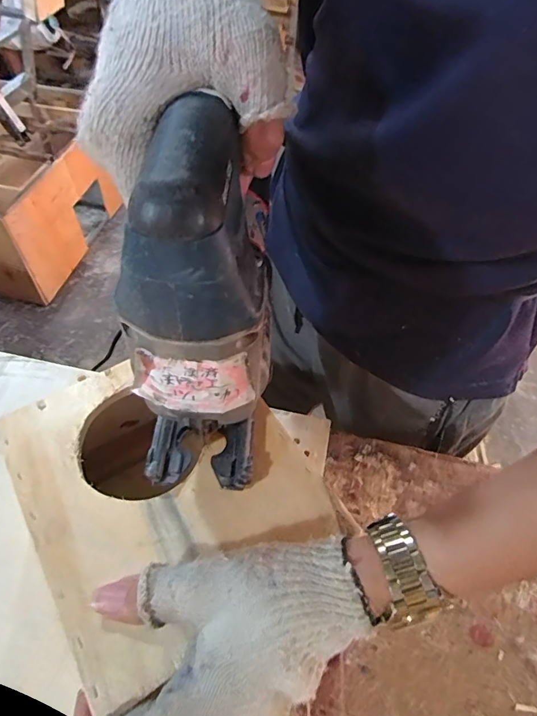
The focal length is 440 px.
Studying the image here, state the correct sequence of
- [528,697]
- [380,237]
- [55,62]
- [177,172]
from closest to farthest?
[177,172], [380,237], [528,697], [55,62]

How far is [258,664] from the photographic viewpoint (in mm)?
203

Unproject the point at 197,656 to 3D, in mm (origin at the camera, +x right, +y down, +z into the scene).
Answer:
(-34, 142, 212)

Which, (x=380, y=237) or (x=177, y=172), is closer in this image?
(x=177, y=172)

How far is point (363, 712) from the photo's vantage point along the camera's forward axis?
319mm

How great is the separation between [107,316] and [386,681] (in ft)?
4.397

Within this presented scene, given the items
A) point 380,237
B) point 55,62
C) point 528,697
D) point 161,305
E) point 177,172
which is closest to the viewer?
point 177,172

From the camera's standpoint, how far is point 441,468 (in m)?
0.435

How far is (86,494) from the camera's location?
275 millimetres

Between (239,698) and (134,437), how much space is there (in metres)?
0.228

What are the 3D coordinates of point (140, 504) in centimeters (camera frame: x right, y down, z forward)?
(-7.9, 9.1, 27.4)

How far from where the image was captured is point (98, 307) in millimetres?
1476

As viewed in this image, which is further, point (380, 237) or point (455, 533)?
point (380, 237)

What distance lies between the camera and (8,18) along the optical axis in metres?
1.758

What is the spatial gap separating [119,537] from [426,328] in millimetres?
277

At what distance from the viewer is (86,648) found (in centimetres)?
22.9

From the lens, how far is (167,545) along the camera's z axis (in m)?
0.261

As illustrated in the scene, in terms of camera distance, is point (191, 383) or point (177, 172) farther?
point (191, 383)

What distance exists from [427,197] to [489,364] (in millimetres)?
220

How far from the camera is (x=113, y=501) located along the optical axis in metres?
0.274

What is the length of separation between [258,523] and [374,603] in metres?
0.086

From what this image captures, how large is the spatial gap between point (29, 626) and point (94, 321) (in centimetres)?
122.8

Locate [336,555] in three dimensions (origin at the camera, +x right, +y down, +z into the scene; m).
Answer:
(0.034, 0.097, 0.218)
